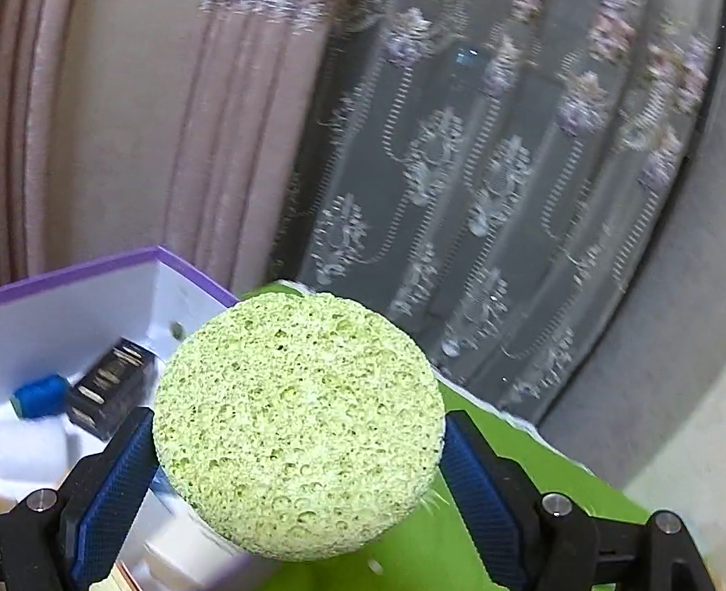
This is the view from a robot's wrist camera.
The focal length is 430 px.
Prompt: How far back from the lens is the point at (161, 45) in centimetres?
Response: 69.7

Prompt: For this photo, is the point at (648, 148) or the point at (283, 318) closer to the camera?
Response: point at (283, 318)

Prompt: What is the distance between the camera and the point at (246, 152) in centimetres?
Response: 77.5

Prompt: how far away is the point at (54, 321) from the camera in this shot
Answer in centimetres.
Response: 27.8

